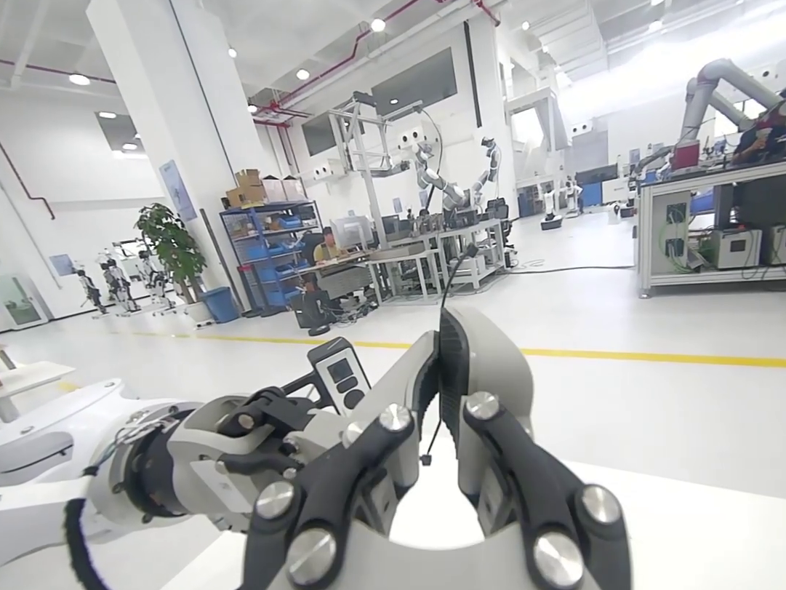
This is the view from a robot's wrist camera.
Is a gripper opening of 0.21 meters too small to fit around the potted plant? Yep.
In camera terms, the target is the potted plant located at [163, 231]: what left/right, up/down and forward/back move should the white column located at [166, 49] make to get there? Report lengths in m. left: 0.50, down: 1.81, forward: 0.56
